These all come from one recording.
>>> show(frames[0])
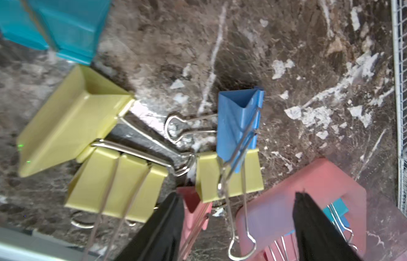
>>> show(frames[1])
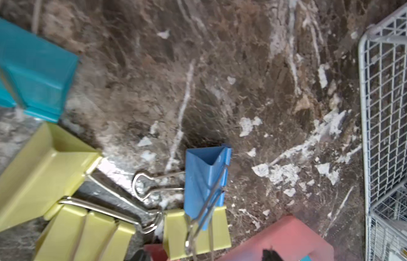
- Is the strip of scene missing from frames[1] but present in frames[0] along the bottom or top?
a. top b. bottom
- b. bottom
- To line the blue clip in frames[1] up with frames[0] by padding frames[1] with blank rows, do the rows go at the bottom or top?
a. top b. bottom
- b. bottom
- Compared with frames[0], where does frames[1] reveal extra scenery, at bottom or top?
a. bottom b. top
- b. top
